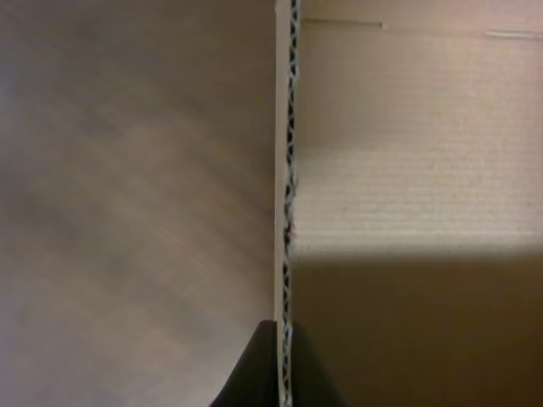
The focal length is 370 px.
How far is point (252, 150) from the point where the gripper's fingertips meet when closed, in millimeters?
117

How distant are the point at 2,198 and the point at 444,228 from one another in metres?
0.232

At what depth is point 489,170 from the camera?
19.7 centimetres

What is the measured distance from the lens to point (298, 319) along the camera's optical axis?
195 mm

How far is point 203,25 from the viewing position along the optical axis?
0.631 ft

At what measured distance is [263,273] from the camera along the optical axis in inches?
7.64

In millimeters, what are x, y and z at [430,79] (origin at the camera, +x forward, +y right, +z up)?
(193, 85, 66)

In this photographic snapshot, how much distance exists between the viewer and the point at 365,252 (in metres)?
0.196

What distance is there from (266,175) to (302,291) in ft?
0.210

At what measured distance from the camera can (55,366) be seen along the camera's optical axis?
0.191 m

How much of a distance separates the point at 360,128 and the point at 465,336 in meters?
0.129

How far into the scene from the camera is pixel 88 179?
0.191 metres

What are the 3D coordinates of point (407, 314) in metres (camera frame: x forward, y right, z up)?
(0.198, 0.075, -0.061)

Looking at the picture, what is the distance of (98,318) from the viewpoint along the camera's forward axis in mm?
192

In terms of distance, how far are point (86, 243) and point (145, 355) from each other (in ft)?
0.215

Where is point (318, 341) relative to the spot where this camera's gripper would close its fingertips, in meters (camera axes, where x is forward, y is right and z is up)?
(0.101, 0.022, -0.040)

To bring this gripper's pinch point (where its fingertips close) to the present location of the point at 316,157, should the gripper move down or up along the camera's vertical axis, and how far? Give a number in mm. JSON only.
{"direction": "up", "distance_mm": 59}

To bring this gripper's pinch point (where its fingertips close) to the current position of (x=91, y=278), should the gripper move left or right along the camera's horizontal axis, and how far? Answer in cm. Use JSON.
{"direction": "left", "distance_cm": 9.6}

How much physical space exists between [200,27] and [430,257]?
0.174 m

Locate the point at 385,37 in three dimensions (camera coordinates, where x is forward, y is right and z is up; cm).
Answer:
(19.1, 6.0, 8.8)

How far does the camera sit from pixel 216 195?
0.633ft

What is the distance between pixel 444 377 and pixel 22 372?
22.4 cm
